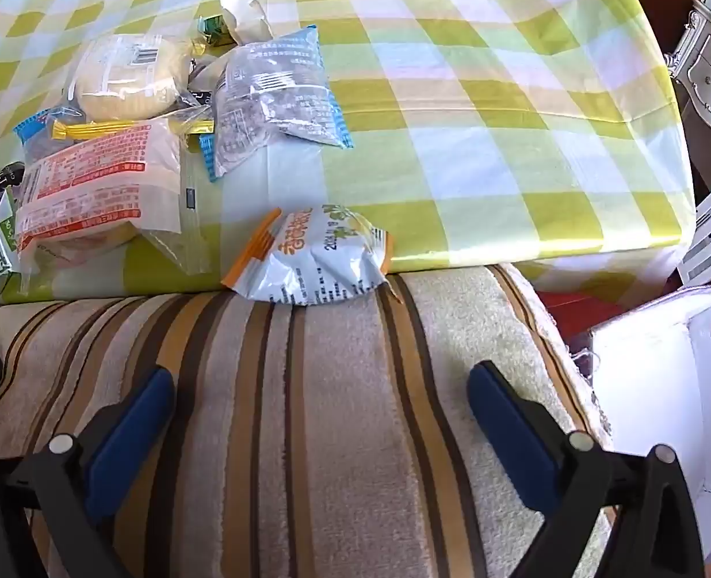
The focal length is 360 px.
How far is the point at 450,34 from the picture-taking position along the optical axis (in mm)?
260

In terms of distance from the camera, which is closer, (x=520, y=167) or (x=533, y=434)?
(x=533, y=434)

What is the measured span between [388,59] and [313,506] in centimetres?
28.7

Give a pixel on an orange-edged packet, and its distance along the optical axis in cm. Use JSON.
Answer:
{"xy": [316, 257], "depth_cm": 12.5}

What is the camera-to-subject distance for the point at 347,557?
0.067m

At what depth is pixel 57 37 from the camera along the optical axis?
0.265 metres

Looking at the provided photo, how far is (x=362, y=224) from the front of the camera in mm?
147

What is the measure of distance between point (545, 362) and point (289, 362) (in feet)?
0.325

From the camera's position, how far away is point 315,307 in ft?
0.442

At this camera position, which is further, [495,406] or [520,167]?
[520,167]

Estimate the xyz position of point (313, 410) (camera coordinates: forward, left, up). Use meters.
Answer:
(0.100, 0.012, -0.036)

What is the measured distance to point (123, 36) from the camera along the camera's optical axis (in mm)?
143

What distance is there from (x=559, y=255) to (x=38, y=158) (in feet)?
1.091

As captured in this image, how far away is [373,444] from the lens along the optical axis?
93mm

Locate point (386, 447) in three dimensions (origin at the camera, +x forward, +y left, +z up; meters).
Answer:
(0.092, -0.009, -0.044)

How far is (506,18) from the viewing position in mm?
276

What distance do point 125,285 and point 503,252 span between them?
0.204 m
